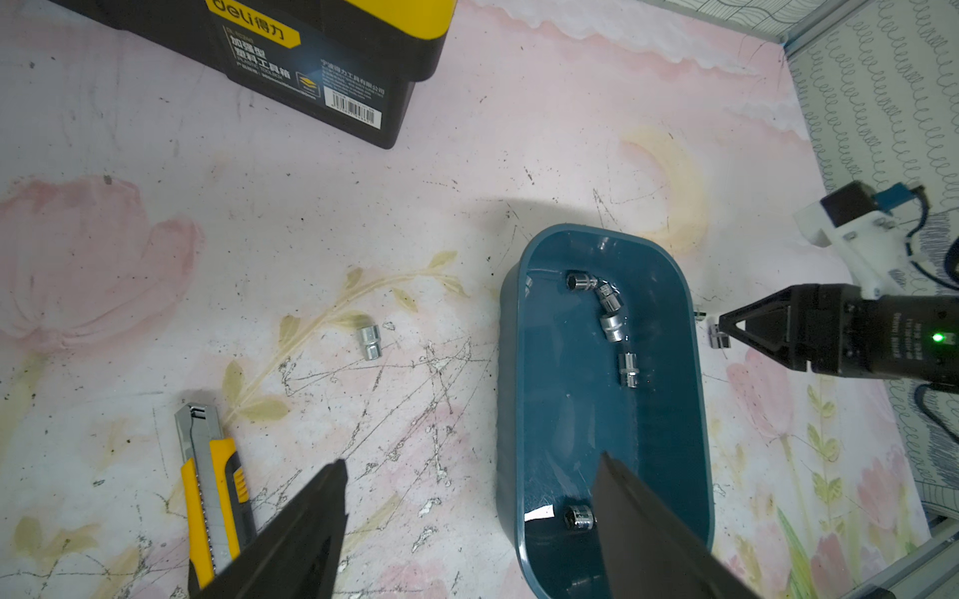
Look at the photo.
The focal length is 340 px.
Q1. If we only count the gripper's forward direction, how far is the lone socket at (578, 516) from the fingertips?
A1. The lone socket at (578, 516): 0.101 metres.

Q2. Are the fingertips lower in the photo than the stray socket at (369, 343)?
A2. Yes.

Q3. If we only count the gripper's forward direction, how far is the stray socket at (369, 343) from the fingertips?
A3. The stray socket at (369, 343): 0.142 metres.

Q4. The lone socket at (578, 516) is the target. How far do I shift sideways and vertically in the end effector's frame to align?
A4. The sideways and vertical offset from the gripper's axis to the lone socket at (578, 516) is 0.084 metres right and 0.183 metres down.

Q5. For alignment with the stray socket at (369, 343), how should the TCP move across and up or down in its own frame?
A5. It's 0.076 metres left and 0.054 metres down in the gripper's frame.

